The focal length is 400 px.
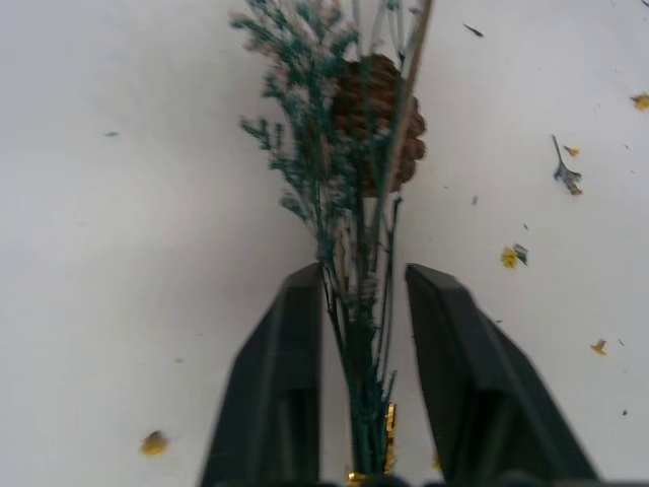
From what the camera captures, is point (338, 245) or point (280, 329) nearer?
point (280, 329)

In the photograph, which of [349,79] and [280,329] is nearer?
[280,329]

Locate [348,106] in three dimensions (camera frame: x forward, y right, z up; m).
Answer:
(0.111, 0.007, 0.039)

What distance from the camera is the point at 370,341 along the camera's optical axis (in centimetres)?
10.2

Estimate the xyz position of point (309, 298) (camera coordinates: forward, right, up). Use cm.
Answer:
(8.2, -0.3, -1.1)

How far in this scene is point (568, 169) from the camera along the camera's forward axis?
15.9cm

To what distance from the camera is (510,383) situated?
0.066 metres

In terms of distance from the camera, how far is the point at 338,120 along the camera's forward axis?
4.35 inches

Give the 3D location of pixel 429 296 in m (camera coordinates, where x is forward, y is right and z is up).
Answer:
(0.084, 0.022, -0.011)

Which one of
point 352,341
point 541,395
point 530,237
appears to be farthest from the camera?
point 530,237

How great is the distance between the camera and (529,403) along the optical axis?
6.4 cm

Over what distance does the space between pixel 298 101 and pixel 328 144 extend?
15 mm

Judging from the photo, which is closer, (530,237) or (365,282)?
(365,282)

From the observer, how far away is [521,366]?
6.8 cm

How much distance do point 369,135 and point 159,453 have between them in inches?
4.17

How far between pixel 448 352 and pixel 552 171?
12.0 cm

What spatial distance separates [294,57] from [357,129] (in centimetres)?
3.0

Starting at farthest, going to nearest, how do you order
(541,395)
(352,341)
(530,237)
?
(530,237) → (352,341) → (541,395)

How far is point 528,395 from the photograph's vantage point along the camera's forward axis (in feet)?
0.213

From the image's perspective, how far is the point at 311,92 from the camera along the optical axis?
111 millimetres

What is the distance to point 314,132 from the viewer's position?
0.356 ft

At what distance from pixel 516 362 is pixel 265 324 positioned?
0.149 feet
